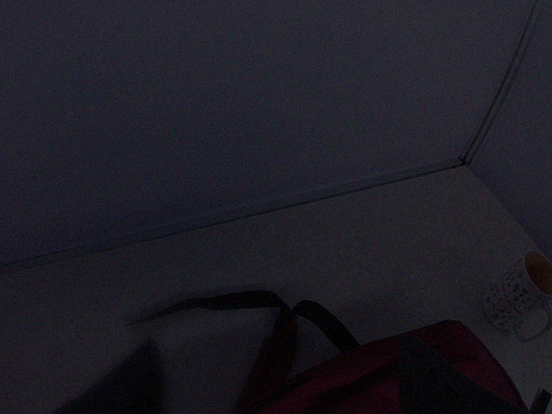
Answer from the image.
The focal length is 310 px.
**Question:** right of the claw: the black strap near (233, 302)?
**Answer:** No

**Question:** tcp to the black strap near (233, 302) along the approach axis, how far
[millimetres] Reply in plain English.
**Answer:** Approx. 237 millimetres.

